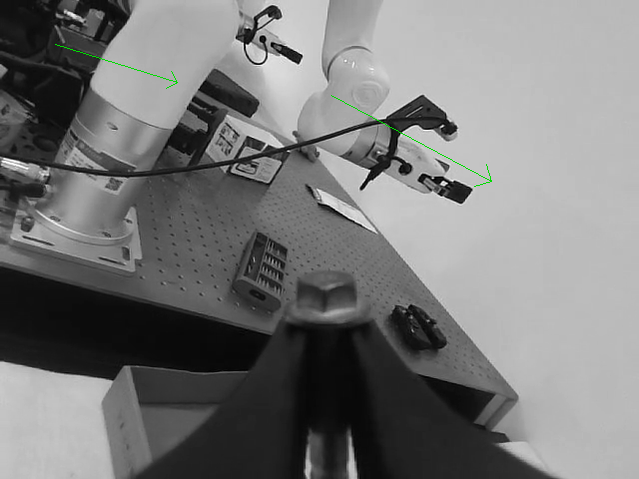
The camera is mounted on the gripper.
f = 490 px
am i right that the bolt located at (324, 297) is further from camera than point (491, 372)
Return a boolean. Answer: False
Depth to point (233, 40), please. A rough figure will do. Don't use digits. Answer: Fifty-three centimetres.
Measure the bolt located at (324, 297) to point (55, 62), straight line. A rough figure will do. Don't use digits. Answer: Eighty-one centimetres.
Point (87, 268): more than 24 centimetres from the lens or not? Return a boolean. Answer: True
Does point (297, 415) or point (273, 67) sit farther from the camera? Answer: Point (273, 67).
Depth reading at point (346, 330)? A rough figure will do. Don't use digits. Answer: Eleven centimetres.
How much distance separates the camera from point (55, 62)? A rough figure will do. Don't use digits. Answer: Seventy-six centimetres.
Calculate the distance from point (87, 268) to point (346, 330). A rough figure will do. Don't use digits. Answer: Forty-nine centimetres.
